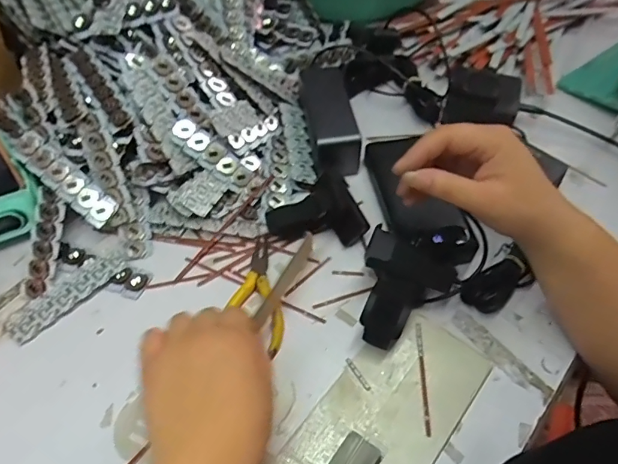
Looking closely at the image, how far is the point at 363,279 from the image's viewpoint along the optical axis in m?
0.43

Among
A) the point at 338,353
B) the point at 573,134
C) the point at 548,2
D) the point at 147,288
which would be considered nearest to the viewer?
the point at 338,353

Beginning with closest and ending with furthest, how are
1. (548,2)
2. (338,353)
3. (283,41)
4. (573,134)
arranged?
(338,353) → (573,134) → (283,41) → (548,2)

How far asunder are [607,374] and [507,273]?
0.11 m

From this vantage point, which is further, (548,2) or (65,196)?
(548,2)

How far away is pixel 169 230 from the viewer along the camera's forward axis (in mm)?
460

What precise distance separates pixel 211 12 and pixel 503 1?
429 mm

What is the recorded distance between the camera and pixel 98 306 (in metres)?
0.41

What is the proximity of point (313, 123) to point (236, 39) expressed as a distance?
0.14 m

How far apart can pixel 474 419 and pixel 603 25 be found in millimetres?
658

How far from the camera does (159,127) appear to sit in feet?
1.50

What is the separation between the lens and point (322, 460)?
13.02 inches

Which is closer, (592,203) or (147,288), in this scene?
(147,288)

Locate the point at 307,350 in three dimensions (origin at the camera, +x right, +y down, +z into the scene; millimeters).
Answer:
(-1, 101, 393)

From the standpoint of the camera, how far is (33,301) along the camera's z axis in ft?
1.35

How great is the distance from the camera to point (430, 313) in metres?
0.40

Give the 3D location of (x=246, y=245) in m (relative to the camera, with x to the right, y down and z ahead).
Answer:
(-0.062, 0.013, 0.454)

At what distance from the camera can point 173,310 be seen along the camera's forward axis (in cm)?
41.5

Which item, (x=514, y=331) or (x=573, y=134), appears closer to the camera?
(x=514, y=331)

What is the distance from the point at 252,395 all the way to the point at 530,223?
228 millimetres

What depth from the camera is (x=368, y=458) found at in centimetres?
31.3

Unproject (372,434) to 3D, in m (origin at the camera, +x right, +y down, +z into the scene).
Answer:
(0.047, 0.151, 0.343)

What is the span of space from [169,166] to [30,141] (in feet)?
0.42
